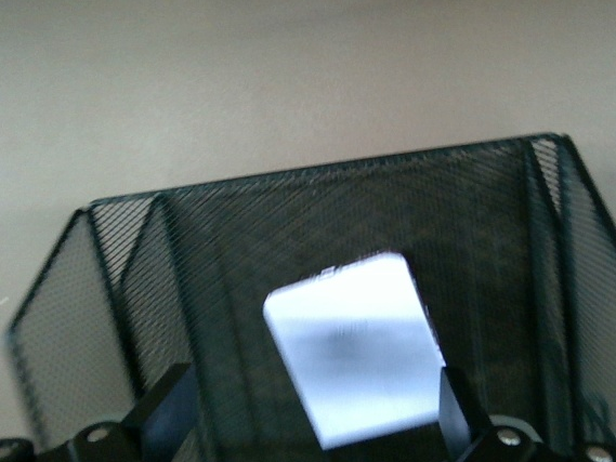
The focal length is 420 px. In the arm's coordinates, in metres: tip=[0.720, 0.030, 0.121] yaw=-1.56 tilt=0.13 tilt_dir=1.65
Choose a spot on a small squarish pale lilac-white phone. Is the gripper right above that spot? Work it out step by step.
Small squarish pale lilac-white phone: at (352, 354)
Where the gripper would land: (340, 326)
Error right in the picture ~ 0.006 m
Error up in the picture ~ -0.015 m
Picture right, in the arm's axes = (cos(yaw), sin(yaw)) = (cos(-1.56), sin(-1.56)) = (0.011, -1.000)
Picture up, in the arm's axes = (-sin(yaw), cos(yaw)) = (1.000, 0.011)
Move = error right * picture right + error up * picture up = 0.006 * (0.011, -1.000) + (-0.015) * (1.000, 0.011) = (-0.015, -0.006) m
Target = tip + move = (0.720, 0.030) + (-0.015, -0.006) = (0.705, 0.024) m
Length of the move = sqrt((-0.015)**2 + (-0.006)**2) = 0.016 m
Lined up (within 0.02 m)? 0.016 < 0.02, so yes
